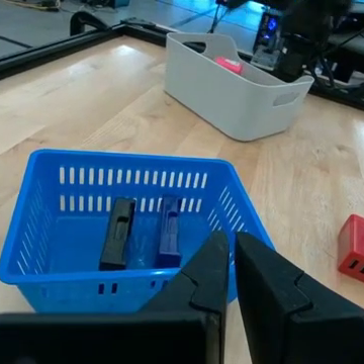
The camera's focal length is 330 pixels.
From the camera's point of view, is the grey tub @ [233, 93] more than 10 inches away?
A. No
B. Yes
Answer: B
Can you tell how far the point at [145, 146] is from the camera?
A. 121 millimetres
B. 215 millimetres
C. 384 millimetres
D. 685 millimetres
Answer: C
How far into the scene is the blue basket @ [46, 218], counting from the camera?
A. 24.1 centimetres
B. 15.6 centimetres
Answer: A
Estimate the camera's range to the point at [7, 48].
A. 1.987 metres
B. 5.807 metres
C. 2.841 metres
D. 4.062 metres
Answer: C
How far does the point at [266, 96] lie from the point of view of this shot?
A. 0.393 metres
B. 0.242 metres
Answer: A
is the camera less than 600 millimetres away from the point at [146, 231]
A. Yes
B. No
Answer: A
